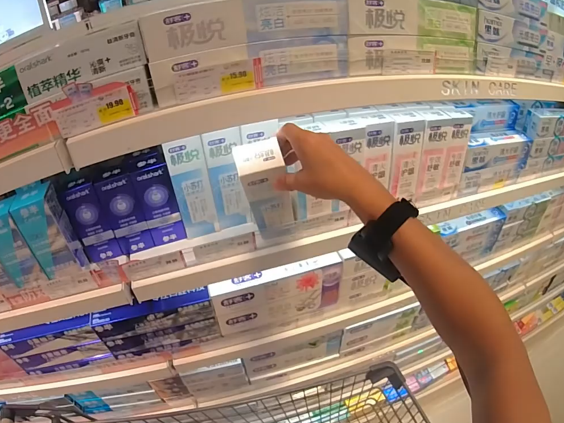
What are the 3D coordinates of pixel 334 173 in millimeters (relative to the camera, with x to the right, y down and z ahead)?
(53, -38, 350)

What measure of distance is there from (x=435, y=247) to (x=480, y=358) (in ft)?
0.357

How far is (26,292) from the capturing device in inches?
17.34

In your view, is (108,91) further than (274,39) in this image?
No

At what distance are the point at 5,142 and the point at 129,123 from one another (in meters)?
0.161

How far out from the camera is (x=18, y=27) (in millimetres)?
508

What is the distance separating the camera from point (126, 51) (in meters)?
0.330

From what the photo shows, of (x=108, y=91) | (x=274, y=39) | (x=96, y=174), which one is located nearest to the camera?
(x=108, y=91)

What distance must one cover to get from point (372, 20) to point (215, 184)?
329 millimetres

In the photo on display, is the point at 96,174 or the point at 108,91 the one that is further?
the point at 96,174

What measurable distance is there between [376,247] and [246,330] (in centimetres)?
41.2

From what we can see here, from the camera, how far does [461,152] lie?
57.9 cm

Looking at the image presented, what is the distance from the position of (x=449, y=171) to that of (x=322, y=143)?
34.9cm

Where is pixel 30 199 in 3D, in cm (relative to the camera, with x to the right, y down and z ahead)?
(-33.5, -2.7, 38.5)

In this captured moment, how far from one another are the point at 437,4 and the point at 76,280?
672 mm

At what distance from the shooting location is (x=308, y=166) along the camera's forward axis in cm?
36.4

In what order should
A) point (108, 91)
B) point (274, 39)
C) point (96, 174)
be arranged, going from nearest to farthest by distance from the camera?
point (108, 91), point (274, 39), point (96, 174)

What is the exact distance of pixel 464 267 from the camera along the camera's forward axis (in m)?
0.286

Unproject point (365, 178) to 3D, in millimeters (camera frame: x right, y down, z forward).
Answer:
(86, -35, 353)

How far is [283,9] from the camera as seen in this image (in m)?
0.350

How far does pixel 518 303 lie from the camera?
115.3 cm

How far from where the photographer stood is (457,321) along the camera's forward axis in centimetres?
27.6
